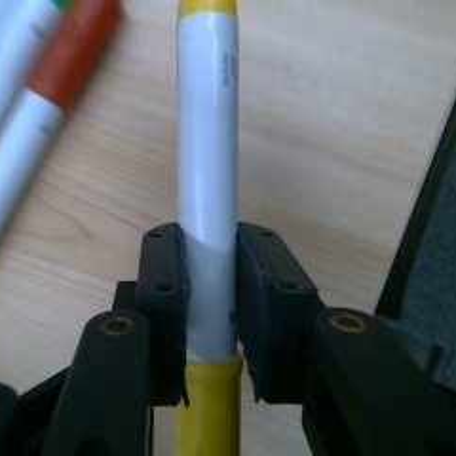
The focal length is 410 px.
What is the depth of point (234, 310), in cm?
9.3
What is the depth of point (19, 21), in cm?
13.8
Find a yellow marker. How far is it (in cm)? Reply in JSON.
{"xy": [208, 426], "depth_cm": 9.3}
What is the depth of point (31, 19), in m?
0.138
